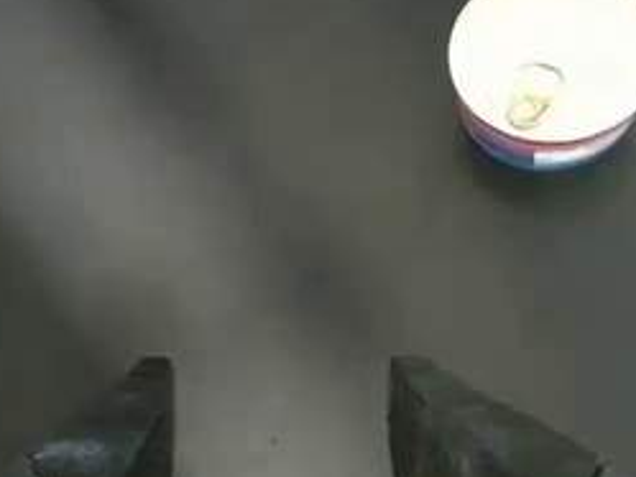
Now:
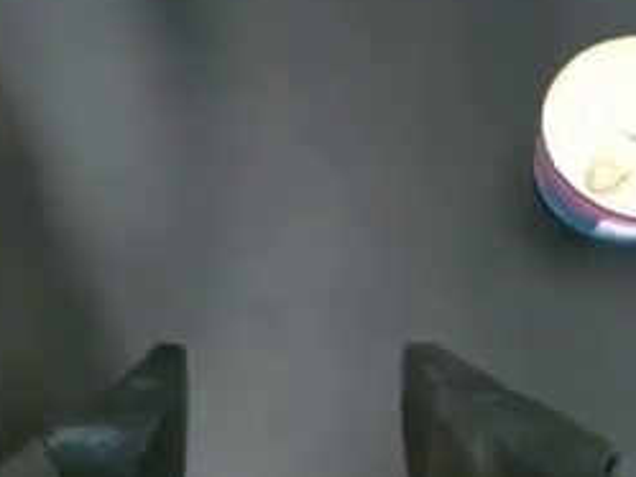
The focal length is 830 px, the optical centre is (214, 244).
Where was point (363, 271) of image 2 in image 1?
[326, 263]
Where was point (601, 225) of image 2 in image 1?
[537, 157]
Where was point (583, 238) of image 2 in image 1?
[525, 172]
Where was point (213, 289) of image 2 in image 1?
[189, 318]
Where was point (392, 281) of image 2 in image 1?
[356, 265]
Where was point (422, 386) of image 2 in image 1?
on the gripper
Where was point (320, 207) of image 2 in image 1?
[271, 212]
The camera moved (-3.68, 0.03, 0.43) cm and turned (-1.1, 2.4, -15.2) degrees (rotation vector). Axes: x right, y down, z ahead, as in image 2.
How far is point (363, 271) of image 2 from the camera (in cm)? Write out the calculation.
Same point in image 1: (326, 263)
Lens distortion: small
Corrected for the turn = (326, 263) rotated by (1.1, -2.4, 15.2) degrees = (284, 271)
Disparity in x = 284 − 363 = -79 px
Pixels from centre = 284 − 214 = 70 px
Depth = (focal length × move right − pixels from centre × move ahead) / disparity = (830 × (-3.68) − 70 × 0.43) / (-79) = (-3054.4 − 30.1) / (-79) = -3084.5 / (-79) = 39.0 cm
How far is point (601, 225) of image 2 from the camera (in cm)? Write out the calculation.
Same point in image 1: (537, 157)
Lens distortion: small
Corrected for the turn = (537, 157) rotated by (1.1, -2.4, 15.2) degrees = (512, 225)
Disparity in x = 512 − 601 = -89 px
Pixels from centre = 512 − 214 = 298 px
Depth = (focal length × move right − pixels from centre × move ahead) / disparity = (830 × (-3.68) − 298 × 0.43) / (-89) = (-3054.4 − 128.14) / (-89) = -3182.54 / (-89) = 35.8 cm
